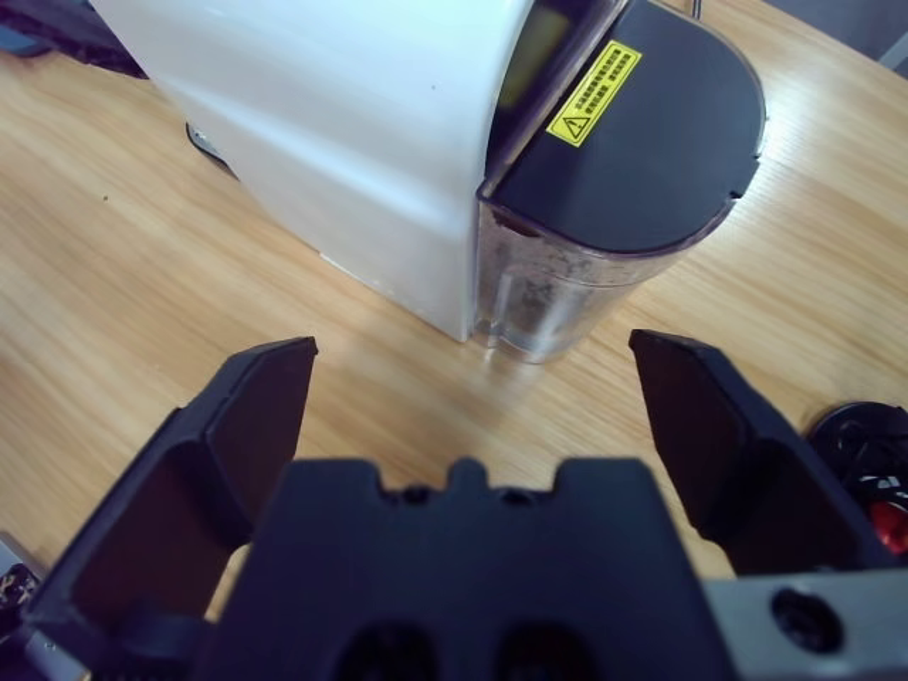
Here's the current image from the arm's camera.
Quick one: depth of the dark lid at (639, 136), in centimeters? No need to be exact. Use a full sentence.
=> The estimated depth of the dark lid at (639, 136) from the camera is 14 centimeters.
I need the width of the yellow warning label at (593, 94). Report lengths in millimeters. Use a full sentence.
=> For the yellow warning label at (593, 94), the width is 12 millimeters.
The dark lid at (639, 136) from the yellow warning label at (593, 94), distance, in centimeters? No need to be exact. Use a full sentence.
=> From the dark lid at (639, 136) to the yellow warning label at (593, 94) it is 2 centimeters.
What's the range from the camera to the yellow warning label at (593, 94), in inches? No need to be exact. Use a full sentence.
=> From the lens, the yellow warning label at (593, 94) is about 5 inches away.
